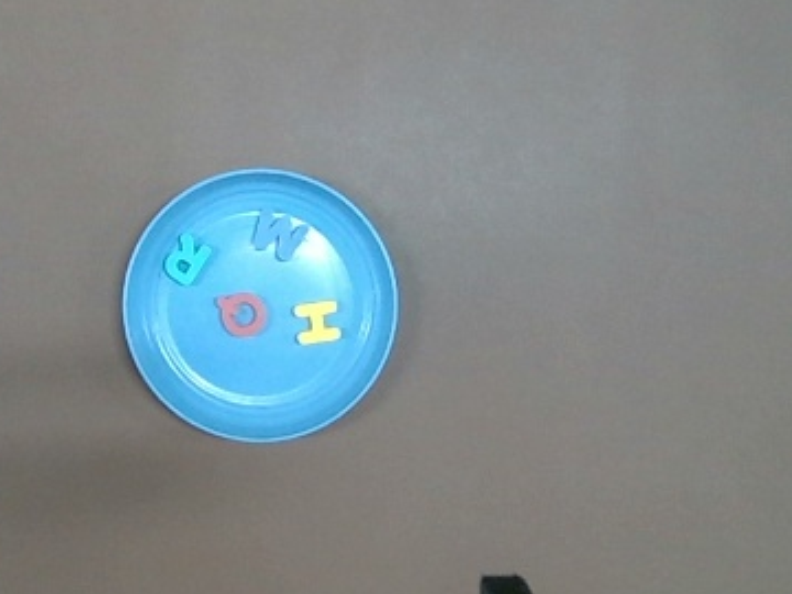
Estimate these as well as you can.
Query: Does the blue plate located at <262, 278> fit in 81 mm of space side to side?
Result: no
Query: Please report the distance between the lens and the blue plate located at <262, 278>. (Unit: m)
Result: about 0.630 m
